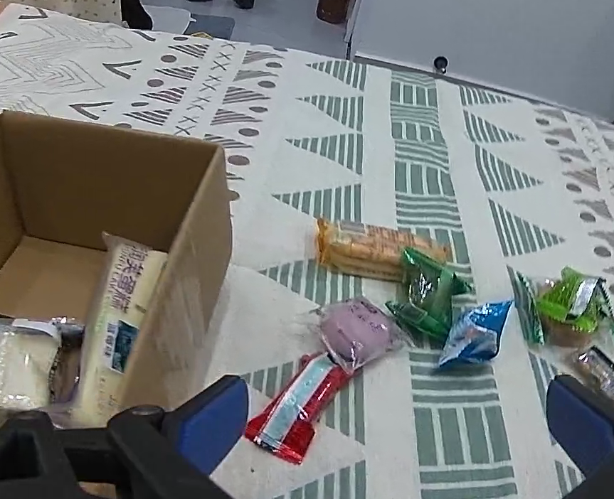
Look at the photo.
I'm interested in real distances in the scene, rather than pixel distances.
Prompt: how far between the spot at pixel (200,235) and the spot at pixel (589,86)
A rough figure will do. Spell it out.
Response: one hundred sixty-four centimetres

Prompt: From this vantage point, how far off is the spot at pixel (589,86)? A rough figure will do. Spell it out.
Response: one hundred forty-seven centimetres

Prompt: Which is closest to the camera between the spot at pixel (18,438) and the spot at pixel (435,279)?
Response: the spot at pixel (18,438)

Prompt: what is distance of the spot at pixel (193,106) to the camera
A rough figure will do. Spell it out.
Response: forty-nine centimetres

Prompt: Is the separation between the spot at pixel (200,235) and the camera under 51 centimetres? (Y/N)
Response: Y

